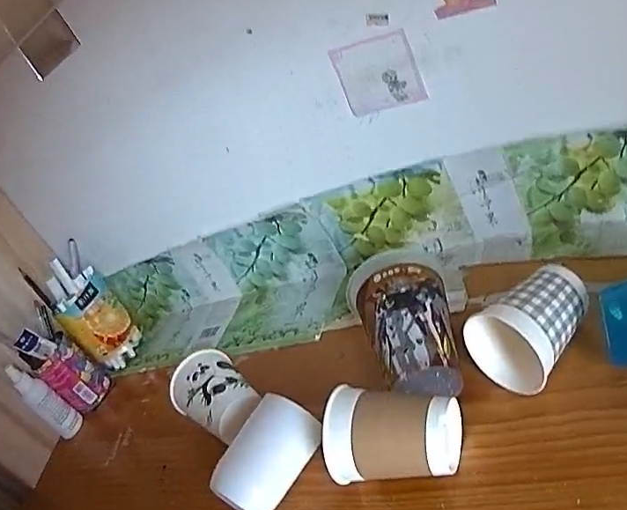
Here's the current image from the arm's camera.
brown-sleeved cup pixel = 392,435
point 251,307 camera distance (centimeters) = 68.0
